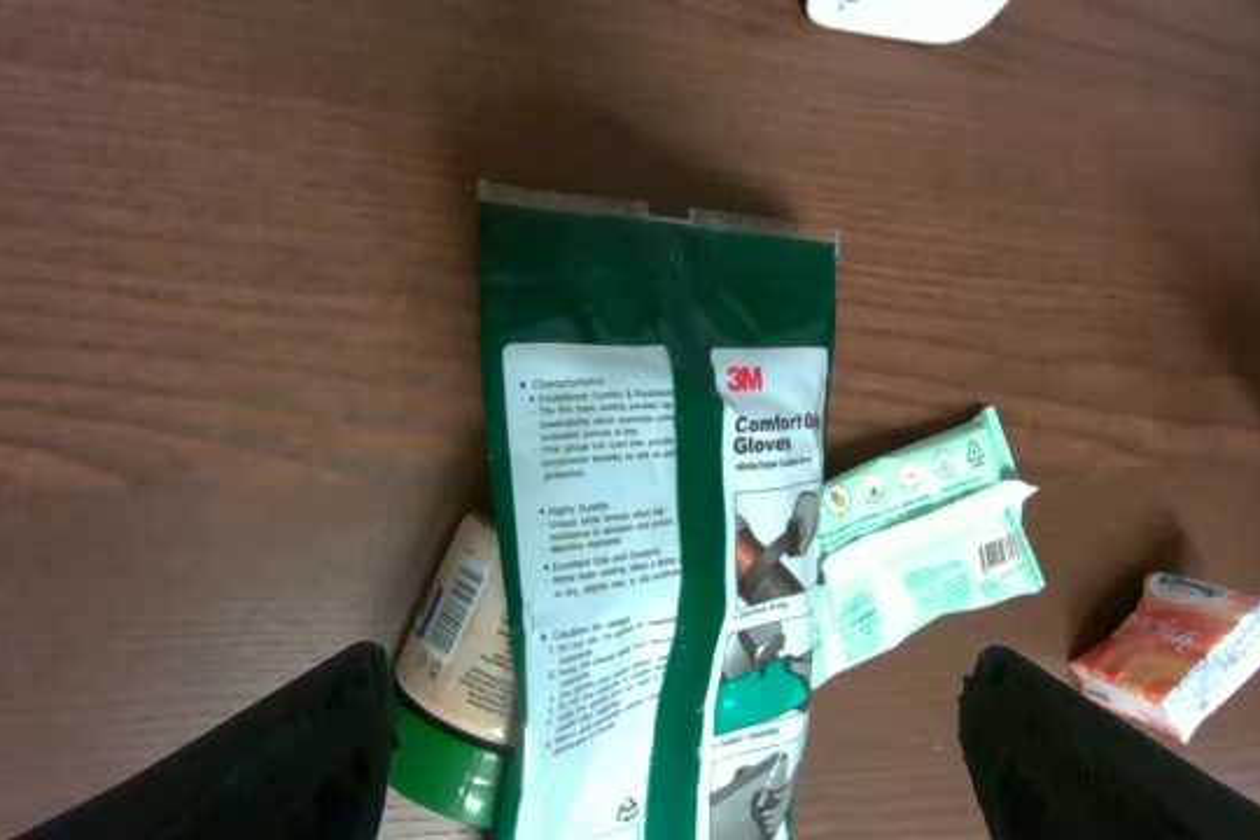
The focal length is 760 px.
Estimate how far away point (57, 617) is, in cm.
24.9
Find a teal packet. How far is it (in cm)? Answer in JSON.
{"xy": [929, 556], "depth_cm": 31.5}
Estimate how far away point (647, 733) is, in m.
0.238
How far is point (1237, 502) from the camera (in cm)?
39.2
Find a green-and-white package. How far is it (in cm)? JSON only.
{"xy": [654, 316], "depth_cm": 23.5}
